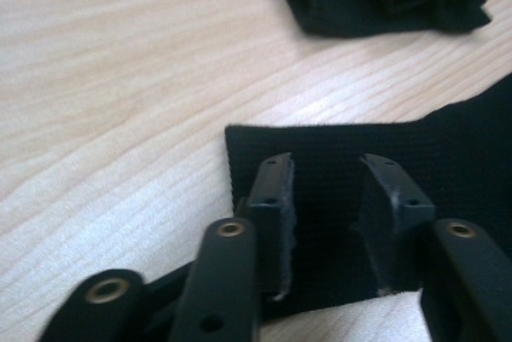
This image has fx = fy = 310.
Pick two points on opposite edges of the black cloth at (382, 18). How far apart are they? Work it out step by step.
Real size ≈ 11.6 cm
Edge pixels: (296, 18), (488, 18)
Apparent size = 488 - 296 = 192 px
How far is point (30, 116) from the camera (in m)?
0.127
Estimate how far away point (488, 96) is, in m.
0.165
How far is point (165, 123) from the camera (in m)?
0.134
